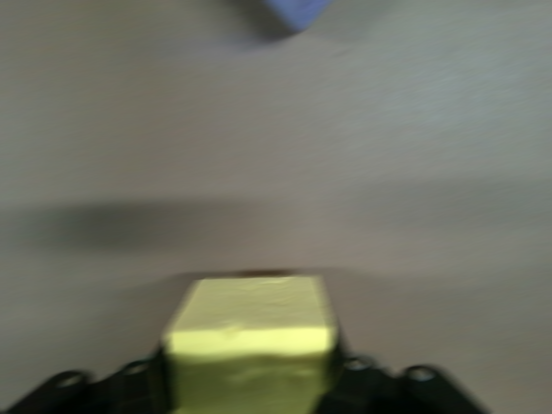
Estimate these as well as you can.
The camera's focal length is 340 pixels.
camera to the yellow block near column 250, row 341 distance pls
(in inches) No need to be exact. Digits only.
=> 5
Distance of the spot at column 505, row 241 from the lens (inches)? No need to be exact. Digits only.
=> 8
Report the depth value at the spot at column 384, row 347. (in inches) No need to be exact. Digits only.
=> 8
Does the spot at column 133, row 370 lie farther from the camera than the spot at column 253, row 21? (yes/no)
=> No.
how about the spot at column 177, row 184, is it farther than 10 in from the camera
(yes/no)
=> No.
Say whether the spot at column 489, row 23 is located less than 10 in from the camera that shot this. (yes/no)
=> Yes.
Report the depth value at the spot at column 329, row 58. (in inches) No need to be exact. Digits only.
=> 7
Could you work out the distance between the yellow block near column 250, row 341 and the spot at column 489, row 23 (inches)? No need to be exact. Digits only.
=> 8
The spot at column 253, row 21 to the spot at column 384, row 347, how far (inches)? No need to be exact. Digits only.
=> 8
